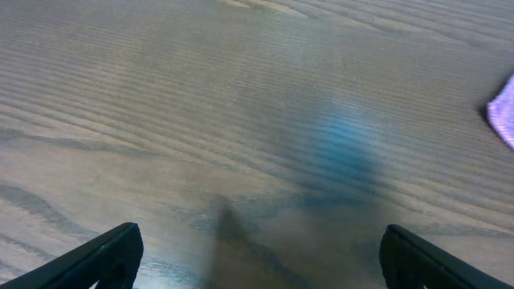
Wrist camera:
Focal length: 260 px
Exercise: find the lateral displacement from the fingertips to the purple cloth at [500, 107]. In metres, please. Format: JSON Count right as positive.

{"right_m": 0.205}

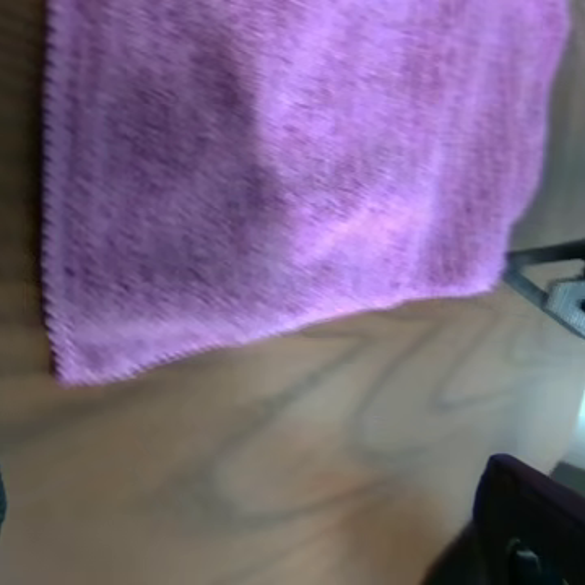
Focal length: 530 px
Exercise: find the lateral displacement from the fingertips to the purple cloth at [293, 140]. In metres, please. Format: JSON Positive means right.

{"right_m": 0.017}

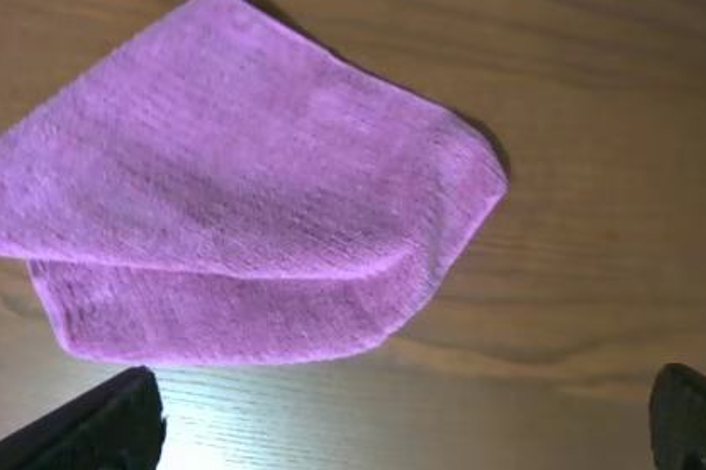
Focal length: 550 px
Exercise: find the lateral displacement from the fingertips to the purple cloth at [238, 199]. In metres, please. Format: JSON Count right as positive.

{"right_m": -0.100}

